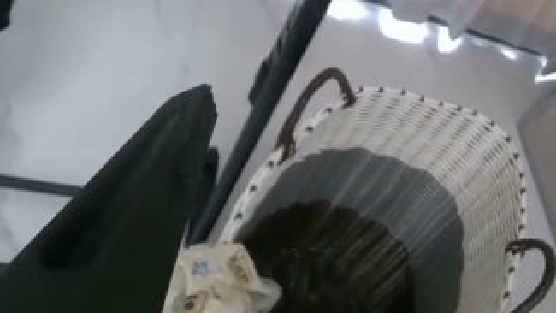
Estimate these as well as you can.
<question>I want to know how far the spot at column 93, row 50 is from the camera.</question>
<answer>117.5 centimeters</answer>
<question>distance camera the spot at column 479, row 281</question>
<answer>72.1 centimeters</answer>
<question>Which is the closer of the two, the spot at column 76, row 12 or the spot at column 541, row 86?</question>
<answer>the spot at column 76, row 12</answer>
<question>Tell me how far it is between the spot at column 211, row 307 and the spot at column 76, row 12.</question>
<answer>90.1 centimeters</answer>
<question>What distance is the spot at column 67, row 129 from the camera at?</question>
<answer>107.6 centimeters</answer>
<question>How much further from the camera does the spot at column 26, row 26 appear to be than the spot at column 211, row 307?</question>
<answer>65.6 centimeters</answer>
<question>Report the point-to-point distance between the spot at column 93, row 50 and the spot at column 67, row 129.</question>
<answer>19.2 centimeters</answer>
